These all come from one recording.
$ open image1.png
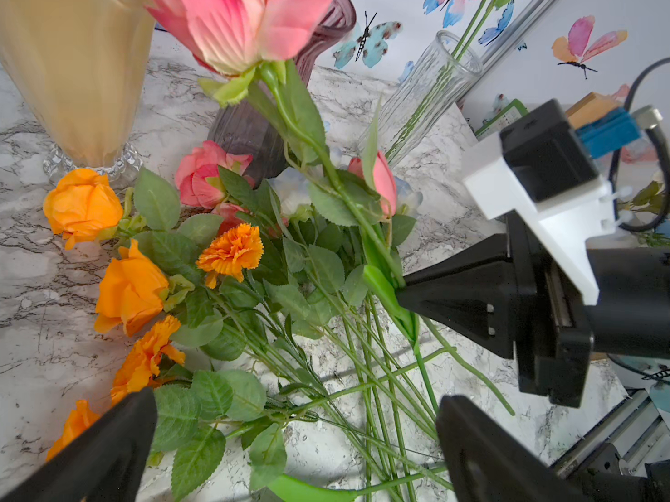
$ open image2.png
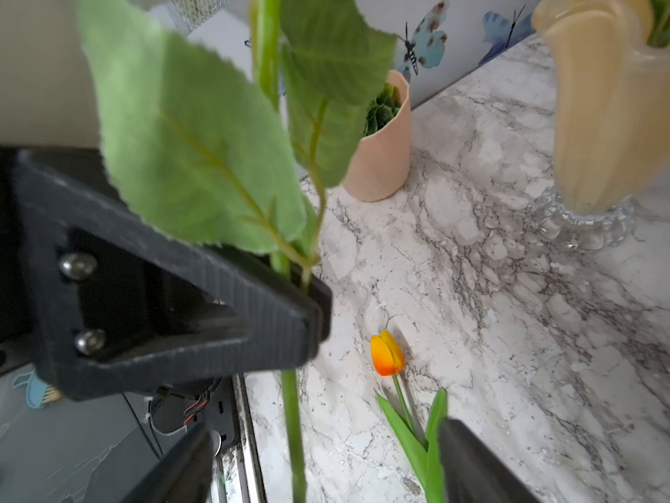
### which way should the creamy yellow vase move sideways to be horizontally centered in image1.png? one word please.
Right

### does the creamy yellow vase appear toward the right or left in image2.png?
Right

